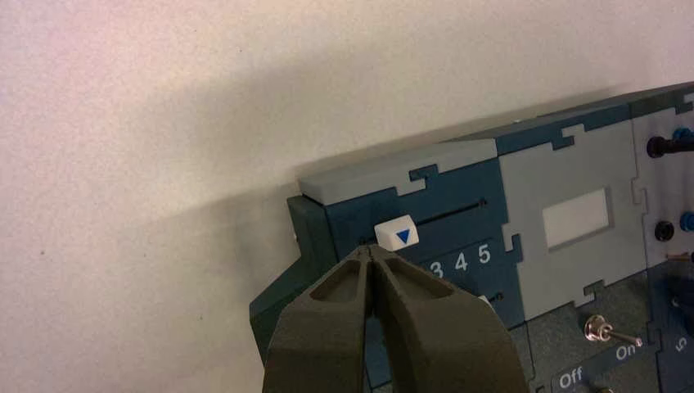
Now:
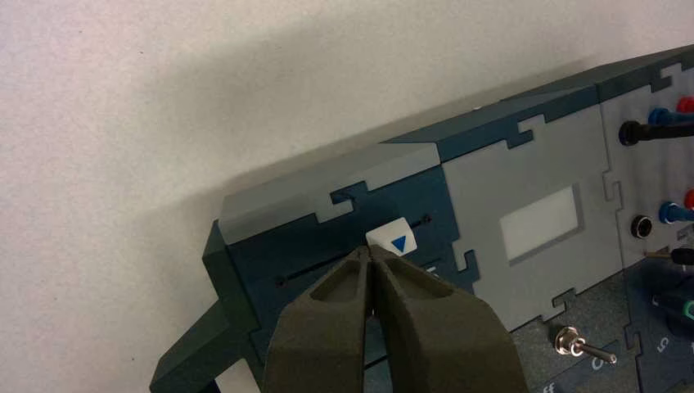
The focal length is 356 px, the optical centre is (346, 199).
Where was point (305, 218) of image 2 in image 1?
[387, 190]
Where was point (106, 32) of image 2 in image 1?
[214, 32]
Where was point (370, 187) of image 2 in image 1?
[440, 169]
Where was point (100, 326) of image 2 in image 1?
[177, 285]
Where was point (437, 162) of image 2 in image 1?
[495, 155]
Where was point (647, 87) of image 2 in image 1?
[672, 109]
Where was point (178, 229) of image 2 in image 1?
[252, 205]
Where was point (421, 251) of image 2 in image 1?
[477, 230]
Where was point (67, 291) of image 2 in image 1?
[154, 250]
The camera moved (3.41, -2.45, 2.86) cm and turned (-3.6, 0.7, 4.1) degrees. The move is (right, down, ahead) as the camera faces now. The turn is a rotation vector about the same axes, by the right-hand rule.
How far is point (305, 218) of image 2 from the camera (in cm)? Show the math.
Match in image 1: (387, 190)
Lens distortion: small
Corrected for the turn = (387, 190) rotated by (3.6, -0.7, -4.1) degrees = (381, 165)
Disparity in x = 381 − 305 = 76 px
Pixels from centre = 381 − 346 = 35 px
Depth = (focal length × move right − pixels from centre × move ahead) ÷ disparity = (356 × 3.41 − 35 × 2.86) ÷ 76 = (1213.96 − 100.1) ÷ 76 = 1113.86 ÷ 76 = 14.7 cm
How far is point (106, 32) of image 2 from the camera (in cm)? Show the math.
Match in image 1: (214, 32)
Lens distortion: small
Corrected for the turn = (214, 32) rotated by (3.6, -0.7, -4.1) degrees = (192, 13)
Disparity in x = 192 − 106 = 86 px
Pixels from centre = 192 − 346 = -154 px
Depth = (focal length × move right − pixels from centre × move ahead) ÷ disparity = (356 × 3.41 − (-154) × 2.86) ÷ 86 = (1213.96 − (-440.44)) ÷ 86 = 1654.4 ÷ 86 = 19.2 cm
